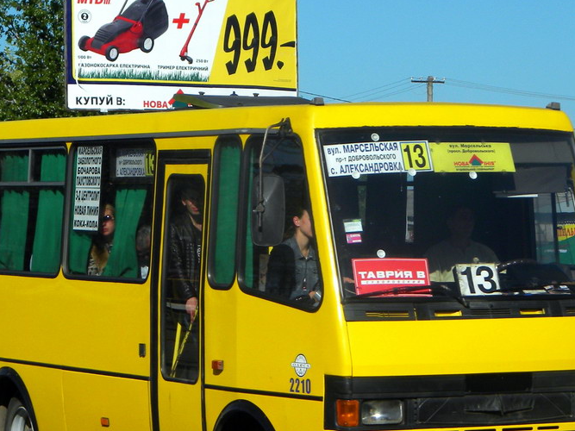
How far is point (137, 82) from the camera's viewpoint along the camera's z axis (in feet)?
82.5

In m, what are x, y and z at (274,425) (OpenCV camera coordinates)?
(-0.07, 1.20, 8.19)

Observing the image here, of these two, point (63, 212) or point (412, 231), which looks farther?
point (63, 212)

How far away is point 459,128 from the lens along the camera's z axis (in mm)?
8512

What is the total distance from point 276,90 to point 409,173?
57.6 ft

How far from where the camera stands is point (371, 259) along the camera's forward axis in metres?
8.01

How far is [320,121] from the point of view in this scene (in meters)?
8.24

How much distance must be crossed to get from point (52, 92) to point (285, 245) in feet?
102

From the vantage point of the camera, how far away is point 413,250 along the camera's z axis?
808cm

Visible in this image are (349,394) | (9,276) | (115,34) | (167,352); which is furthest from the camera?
(115,34)

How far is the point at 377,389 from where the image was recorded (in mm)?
7664

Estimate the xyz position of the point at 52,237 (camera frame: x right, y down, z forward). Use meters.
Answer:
(-1.74, 0.16, 10.62)

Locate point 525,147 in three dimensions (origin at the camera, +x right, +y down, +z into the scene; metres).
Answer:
(1.44, -0.41, 8.69)

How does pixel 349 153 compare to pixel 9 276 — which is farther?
pixel 9 276

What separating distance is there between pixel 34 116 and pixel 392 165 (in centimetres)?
3133

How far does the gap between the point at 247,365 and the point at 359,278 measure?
39.0 inches

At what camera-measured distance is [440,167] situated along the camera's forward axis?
27.5 ft

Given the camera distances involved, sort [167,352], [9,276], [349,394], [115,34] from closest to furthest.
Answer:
[349,394] → [167,352] → [9,276] → [115,34]

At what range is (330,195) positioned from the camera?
319 inches

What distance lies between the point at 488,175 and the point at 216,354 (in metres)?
1.96

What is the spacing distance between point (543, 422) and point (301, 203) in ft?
6.04

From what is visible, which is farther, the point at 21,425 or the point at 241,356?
the point at 21,425

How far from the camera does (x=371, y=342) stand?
25.3 ft
